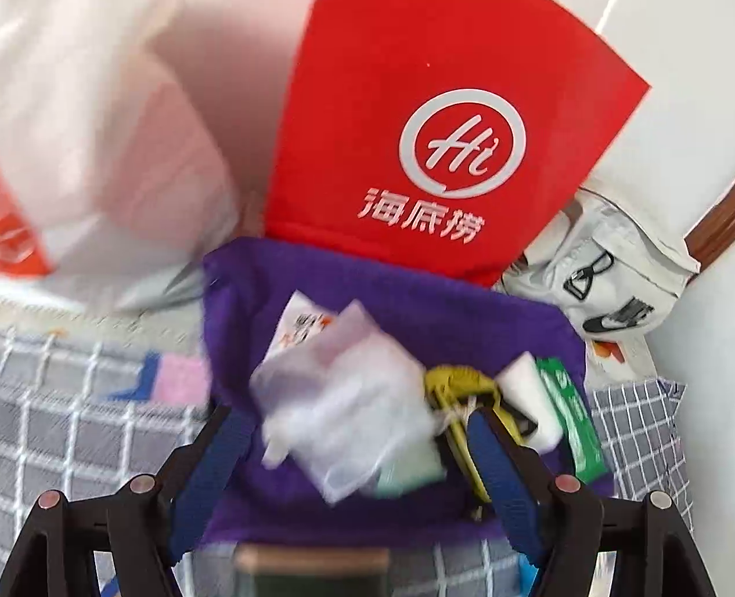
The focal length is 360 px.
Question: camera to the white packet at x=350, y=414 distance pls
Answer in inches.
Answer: 8 inches

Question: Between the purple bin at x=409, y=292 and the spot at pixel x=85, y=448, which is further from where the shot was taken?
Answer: The purple bin at x=409, y=292

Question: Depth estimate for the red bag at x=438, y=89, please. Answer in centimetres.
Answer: 18 centimetres

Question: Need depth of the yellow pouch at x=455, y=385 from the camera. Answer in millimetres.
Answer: 256 millimetres

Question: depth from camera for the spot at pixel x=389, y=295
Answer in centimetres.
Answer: 30 centimetres

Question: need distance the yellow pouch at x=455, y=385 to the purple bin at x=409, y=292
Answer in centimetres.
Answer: 9 centimetres

